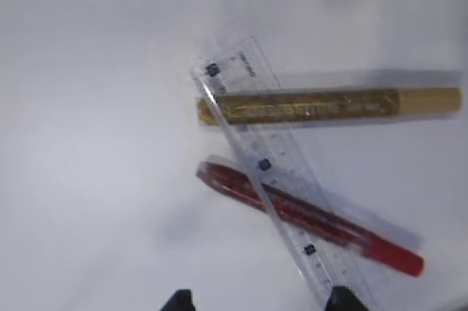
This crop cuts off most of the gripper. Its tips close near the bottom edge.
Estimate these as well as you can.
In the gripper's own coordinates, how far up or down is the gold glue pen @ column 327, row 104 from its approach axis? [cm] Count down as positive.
-2.5

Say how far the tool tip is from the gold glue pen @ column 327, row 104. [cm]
13.4

